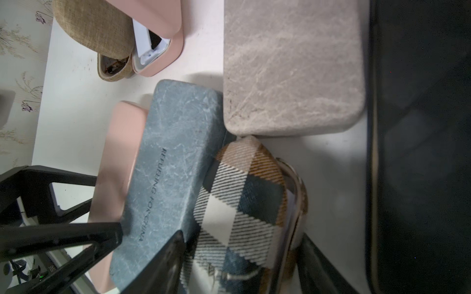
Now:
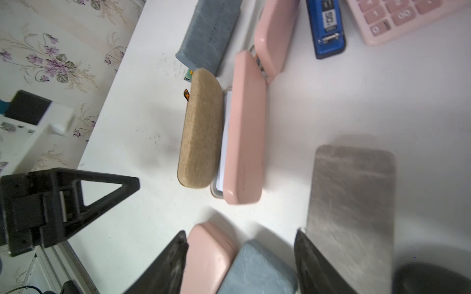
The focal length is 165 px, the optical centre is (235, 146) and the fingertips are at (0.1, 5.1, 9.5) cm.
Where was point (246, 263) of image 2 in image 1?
[159, 104]
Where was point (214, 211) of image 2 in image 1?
[145, 96]
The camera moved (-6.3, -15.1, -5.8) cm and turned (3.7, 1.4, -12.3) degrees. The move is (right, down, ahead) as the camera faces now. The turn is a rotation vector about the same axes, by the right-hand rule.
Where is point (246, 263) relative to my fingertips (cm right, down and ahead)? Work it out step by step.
Same point in image 1: (159, 104)
Lens distortion: small
With the camera's turn undone = (159, 104) rotated by (-3.7, -1.4, 12.3) degrees = (165, 99)
Shift in y = 99 - 263 = -164 px
Pixels from centre = 99 - 146 = -47 px
Depth = (focal length * move down - pixels from centre * move ahead) / shift = (165 * (-15.1) - (-47) * (-5.8)) / (-164) = (-2491.5 - 272.6) / (-164) = -2764.1 / (-164) = 16.9 cm
Right of the camera ≈ 1.2 cm
Down from the camera ≈ 11.3 cm
From the fingertips = (right, down, depth) - fingertips = (1.2, 11.3, 16.9) - (0.1, 5.1, 9.5) = (1.1, 6.2, 7.4) cm
Between the fingers? no
